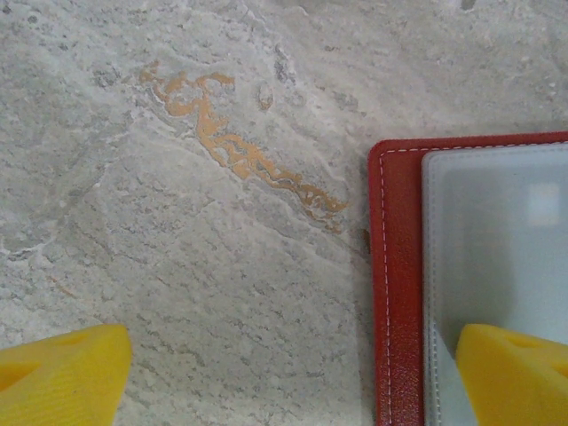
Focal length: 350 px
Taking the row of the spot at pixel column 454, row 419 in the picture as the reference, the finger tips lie above it.
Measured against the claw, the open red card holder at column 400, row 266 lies right.
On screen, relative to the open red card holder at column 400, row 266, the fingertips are lower.
